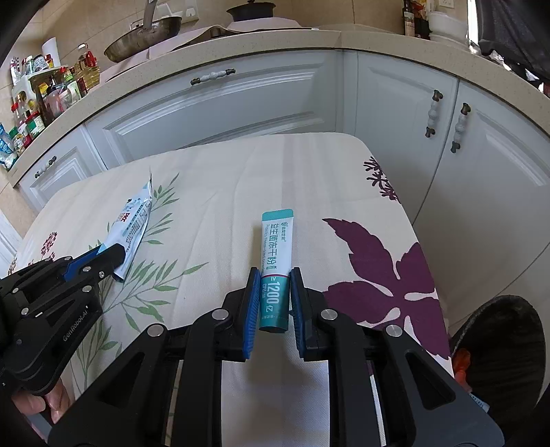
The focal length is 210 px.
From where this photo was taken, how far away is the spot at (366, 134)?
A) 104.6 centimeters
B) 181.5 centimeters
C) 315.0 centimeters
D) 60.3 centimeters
D
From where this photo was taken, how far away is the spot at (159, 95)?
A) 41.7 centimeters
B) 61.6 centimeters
A
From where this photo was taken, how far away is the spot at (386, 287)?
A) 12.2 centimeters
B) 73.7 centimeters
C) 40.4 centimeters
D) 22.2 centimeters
A
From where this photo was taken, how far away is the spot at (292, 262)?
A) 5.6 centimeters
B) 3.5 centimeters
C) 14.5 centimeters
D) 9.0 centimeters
C
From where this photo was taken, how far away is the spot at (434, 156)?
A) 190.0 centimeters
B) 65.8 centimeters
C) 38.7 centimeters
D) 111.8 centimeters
C
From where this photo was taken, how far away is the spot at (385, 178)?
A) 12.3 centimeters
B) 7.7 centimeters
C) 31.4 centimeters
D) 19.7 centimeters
D
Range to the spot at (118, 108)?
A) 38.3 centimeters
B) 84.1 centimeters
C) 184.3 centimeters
A
